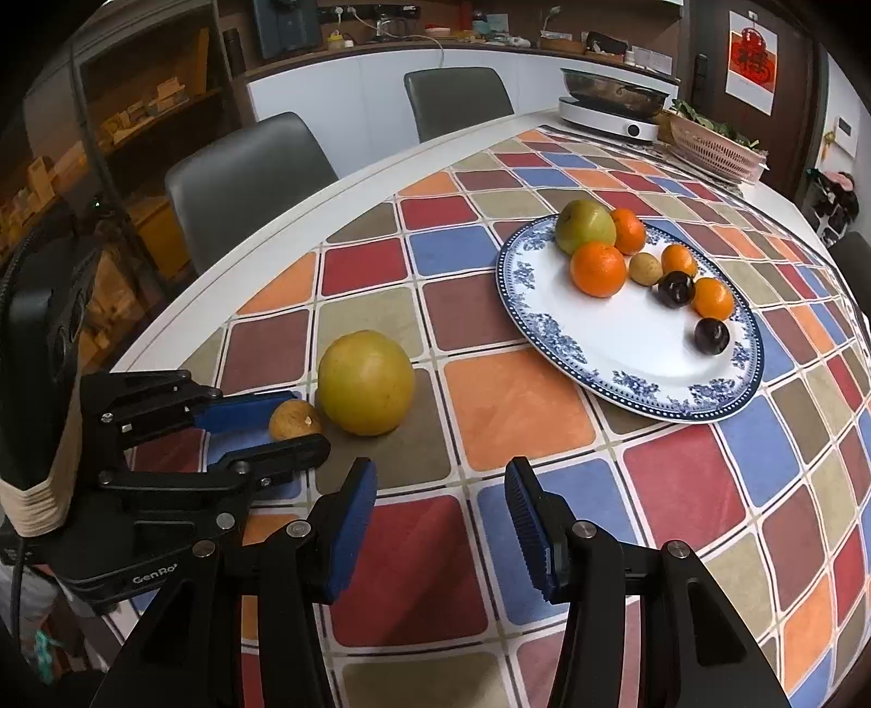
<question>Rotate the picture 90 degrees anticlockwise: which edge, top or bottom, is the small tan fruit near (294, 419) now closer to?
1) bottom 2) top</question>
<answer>1</answer>
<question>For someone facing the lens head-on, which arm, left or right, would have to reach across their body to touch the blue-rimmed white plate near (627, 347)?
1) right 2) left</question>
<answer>1</answer>
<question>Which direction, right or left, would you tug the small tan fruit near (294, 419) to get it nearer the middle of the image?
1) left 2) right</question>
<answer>2</answer>
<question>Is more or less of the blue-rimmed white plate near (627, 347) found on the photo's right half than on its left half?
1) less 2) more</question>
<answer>2</answer>
